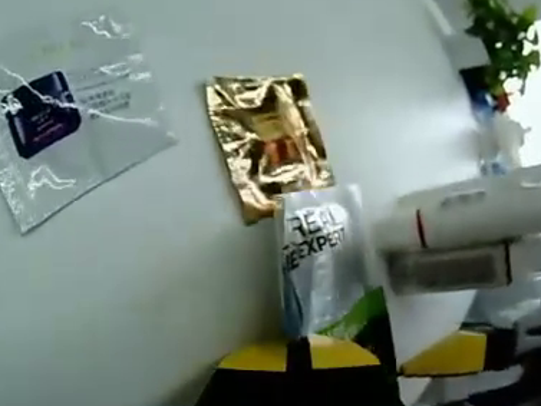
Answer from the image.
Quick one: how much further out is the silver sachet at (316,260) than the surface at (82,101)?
Roughly 0.051 m.
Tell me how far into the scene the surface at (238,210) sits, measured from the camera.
Roughly 0.118 m.
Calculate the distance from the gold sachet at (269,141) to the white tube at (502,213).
Roughly 0.126 m.
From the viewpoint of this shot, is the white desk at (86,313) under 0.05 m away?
No.
